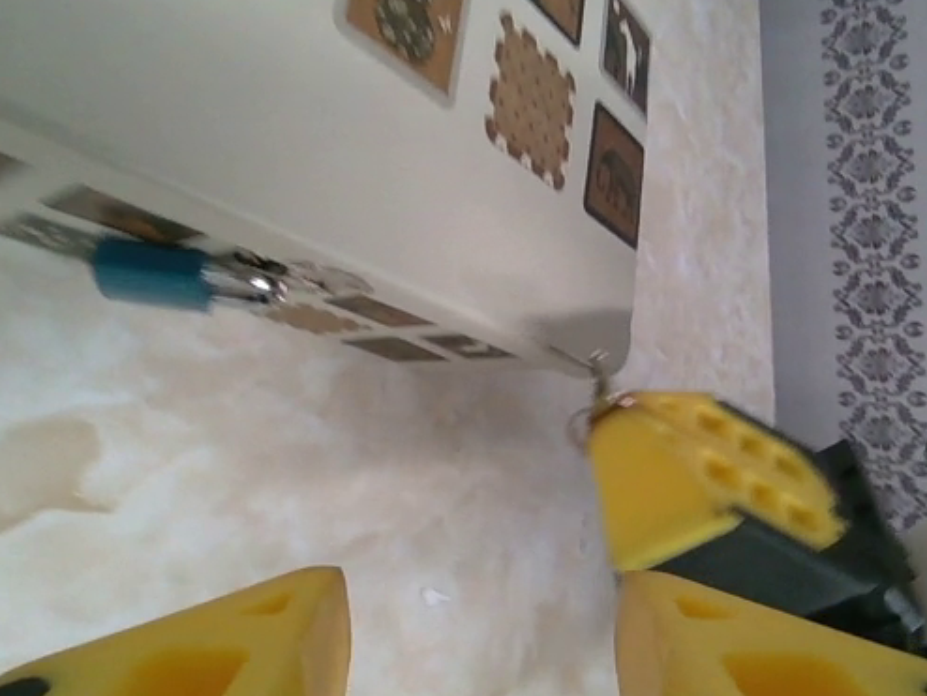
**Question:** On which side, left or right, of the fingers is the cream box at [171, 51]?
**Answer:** For the cream box at [171, 51], it's left.

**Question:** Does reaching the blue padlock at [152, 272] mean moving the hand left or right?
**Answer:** From what I can see, left.

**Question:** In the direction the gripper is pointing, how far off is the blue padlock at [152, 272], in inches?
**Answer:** Approx. 3.8 inches.

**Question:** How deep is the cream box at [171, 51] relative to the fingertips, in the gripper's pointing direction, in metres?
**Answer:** 0.064 metres or so.

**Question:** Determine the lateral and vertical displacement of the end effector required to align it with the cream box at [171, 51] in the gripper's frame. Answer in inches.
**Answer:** It's 2.1 inches left and 2.4 inches up.

